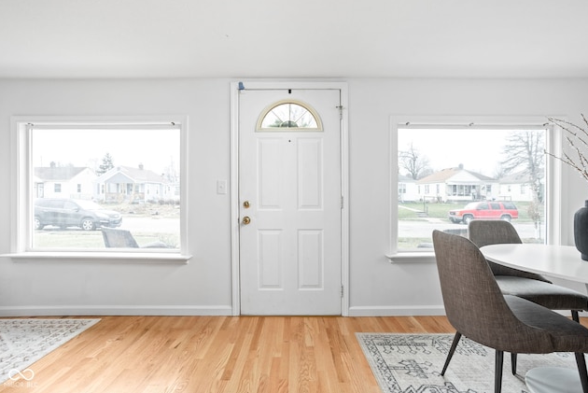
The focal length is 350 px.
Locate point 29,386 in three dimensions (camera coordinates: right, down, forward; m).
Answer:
(-1.55, 1.11, 2.06)

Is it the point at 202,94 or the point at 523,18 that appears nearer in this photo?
the point at 523,18

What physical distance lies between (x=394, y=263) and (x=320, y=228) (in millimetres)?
754

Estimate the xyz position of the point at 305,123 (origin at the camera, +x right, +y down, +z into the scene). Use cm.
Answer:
(11, -68, 326)

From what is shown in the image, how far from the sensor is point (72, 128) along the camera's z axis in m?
3.37

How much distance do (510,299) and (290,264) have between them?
1.77 metres

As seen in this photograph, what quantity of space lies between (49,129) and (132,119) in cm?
85

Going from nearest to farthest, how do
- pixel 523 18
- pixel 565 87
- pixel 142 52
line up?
pixel 523 18, pixel 142 52, pixel 565 87

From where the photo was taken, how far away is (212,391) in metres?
2.00

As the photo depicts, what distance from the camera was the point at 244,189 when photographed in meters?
3.25

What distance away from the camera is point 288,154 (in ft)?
10.6

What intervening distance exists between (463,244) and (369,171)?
1.65 meters

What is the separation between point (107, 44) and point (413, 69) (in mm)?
2394

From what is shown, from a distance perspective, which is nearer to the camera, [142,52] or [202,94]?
[142,52]

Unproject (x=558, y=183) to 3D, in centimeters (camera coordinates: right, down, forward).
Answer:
(244, -12, 323)

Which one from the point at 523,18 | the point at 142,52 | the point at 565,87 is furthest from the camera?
the point at 565,87

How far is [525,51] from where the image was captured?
103 inches

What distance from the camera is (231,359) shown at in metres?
2.38

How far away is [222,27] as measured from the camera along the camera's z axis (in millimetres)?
2245

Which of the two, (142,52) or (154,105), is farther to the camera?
(154,105)

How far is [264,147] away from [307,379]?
1.95 meters

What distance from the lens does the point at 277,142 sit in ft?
10.6

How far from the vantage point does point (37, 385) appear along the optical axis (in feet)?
6.79
